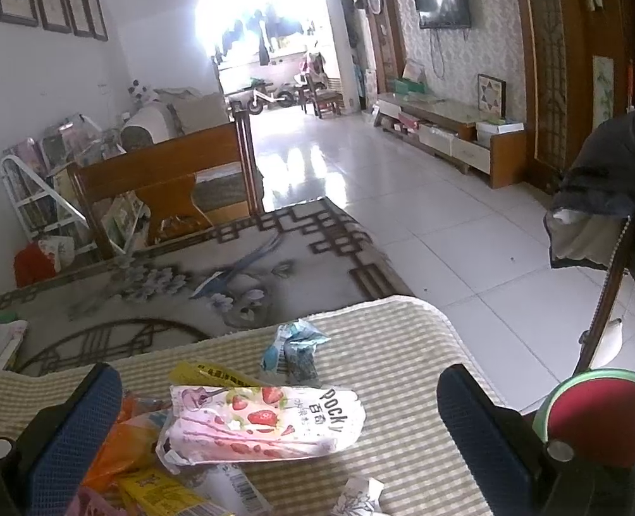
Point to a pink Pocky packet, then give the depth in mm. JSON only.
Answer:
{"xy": [267, 422], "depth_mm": 275}

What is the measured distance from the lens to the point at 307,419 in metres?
0.29

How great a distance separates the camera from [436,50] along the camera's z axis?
3037 millimetres

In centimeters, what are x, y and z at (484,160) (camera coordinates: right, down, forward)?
(114.5, -65.4, 242.4)

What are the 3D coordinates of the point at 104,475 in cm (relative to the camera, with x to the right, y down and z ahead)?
(-16.6, 17.6, 24.1)

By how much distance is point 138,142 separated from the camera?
188.1 centimetres

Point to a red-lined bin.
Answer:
(614, 422)

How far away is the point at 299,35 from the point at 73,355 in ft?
17.95

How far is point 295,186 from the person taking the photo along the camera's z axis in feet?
9.68

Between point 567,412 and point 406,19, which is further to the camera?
point 406,19

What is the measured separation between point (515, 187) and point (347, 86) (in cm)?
308.7

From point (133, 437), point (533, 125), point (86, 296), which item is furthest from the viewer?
point (533, 125)

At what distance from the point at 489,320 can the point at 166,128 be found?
2609 millimetres

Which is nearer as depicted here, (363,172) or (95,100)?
(95,100)

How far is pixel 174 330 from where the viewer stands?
513mm

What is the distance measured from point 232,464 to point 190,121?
3383mm

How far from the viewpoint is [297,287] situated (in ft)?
1.84

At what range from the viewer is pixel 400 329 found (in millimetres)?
450

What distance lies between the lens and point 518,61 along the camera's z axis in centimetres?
214.8

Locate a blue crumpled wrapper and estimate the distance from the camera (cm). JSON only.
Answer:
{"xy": [294, 347], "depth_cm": 41.2}
